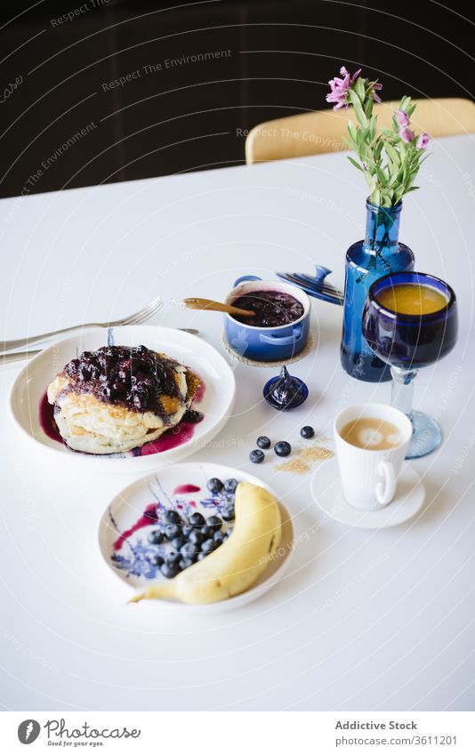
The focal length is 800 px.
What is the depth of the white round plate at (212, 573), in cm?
103.9
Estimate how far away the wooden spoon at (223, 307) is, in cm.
132.2
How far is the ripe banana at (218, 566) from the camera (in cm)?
94.8
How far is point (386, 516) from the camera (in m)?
1.072
